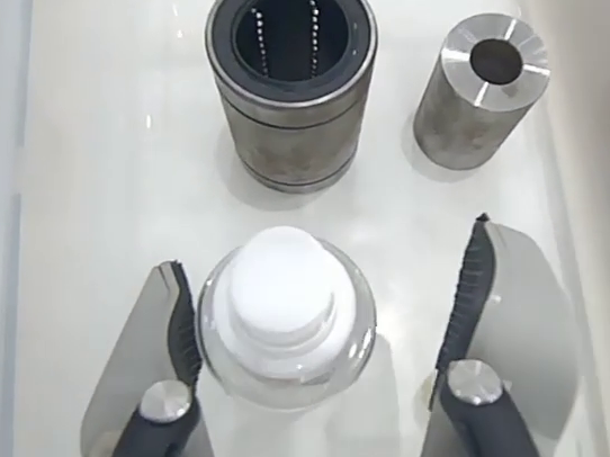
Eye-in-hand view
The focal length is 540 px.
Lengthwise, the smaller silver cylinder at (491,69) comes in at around 0.060 metres.
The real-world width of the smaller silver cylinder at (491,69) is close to 0.035 metres.
